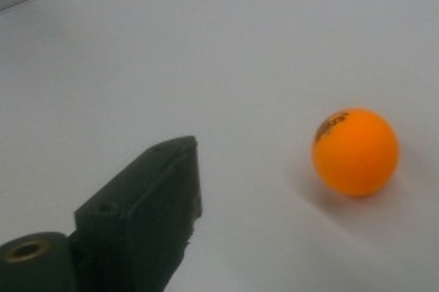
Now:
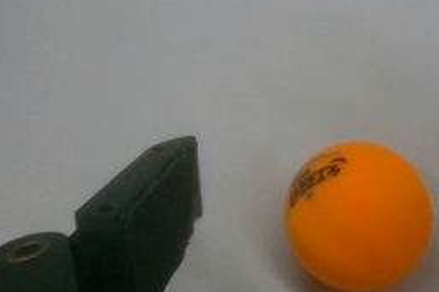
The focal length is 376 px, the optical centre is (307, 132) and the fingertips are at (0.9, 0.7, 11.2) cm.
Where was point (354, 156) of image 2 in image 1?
[356, 114]
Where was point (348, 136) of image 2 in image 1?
[351, 106]
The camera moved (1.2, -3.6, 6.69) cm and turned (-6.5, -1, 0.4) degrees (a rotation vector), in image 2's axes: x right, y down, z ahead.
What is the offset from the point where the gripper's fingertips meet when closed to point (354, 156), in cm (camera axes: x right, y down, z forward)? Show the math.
Match in image 1: (356, 114)
Lens distortion: small
With the camera's turn undone = (356, 114) rotated by (6.5, 1, -0.4) degrees = (363, 70)
Disparity in y = 70 - 156 = -86 px
Pixels from centre = 70 - 132 = -62 px
Depth = (focal length · move down - pixels from centre · move ahead) / disparity = (376 · (-3.6) - (-62) · 6.69) / (-86) = (-1353.6 - (-414.78)) / (-86) = -938.82 / (-86) = 10.9 cm
Right of the camera = (x - centre x) · depth / focal length = (354 - 307) · 10.9 / 376 = 1.4 cm
Down from the camera = (y - centre y) · depth / focal length = (156 - 132) · 10.9 / 376 = 0.7 cm
Offset = (right, down, depth) - fingertips = (1.4, 0.7, 10.9) - (0.9, 0.7, 11.2) = (0.5, 0.0, -0.3) cm
Between the fingers? yes
